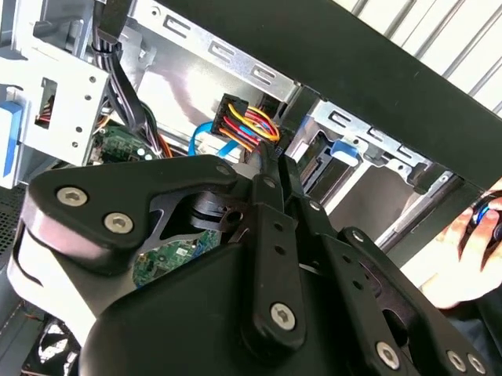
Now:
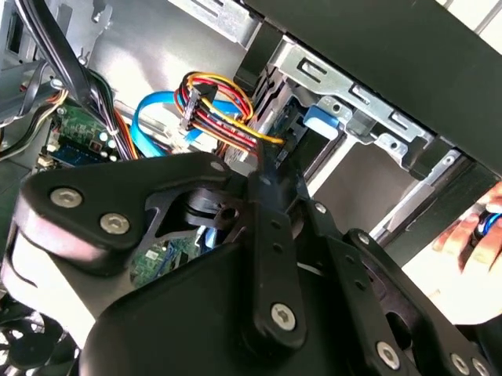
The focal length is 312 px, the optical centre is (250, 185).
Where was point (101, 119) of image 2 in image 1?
[147, 142]
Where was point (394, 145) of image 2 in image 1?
[401, 167]
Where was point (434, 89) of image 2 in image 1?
[432, 130]
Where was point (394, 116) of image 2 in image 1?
[401, 148]
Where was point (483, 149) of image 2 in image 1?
[470, 171]
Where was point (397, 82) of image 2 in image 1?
[404, 127]
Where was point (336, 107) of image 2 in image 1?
[356, 141]
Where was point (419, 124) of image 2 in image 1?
[421, 154]
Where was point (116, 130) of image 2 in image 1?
[160, 150]
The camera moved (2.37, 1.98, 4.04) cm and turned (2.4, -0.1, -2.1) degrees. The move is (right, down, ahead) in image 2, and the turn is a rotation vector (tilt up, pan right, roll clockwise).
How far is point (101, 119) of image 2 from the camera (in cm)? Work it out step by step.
Same point in image 1: (147, 142)
Lens distortion: small
Without the rotation = (147, 142) rotated by (-2.4, 0.1, 2.1) degrees = (150, 152)
Shift in x = 150 − 101 = 49 px
Pixels from centre = 150 − 250 = -100 px
Depth = (focal length × move right − pixels from centre × move ahead) / shift = (312 × 2.37 − (-100) × 4.04) / 49 = (739.44 − (-404)) / 49 = 1143.44 / 49 = 23.3 cm
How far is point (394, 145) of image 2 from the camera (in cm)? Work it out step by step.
Same point in image 1: (401, 167)
Lens distortion: small
Without the rotation = (401, 167) rotated by (-2.4, 0.1, 2.1) degrees = (402, 186)
Shift in y = 186 − 145 = 41 px
Pixels from centre = 186 − 185 = 1 px
Depth = (focal length × move down − pixels from centre × move ahead) / shift = (312 × 1.98 − 1 × 4.04) / 41 = (617.76 − 4.04) / 41 = 613.72 / 41 = 15.0 cm
